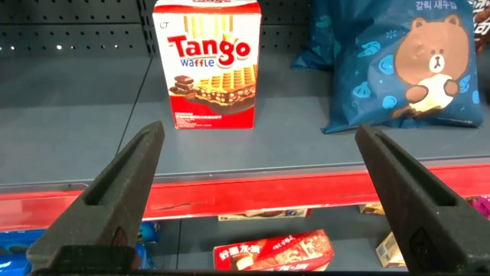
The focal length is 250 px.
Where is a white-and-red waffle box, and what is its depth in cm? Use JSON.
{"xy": [207, 65], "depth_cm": 25.7}
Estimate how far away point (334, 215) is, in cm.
71.4
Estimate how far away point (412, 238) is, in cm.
8.2
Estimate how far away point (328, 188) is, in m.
0.278
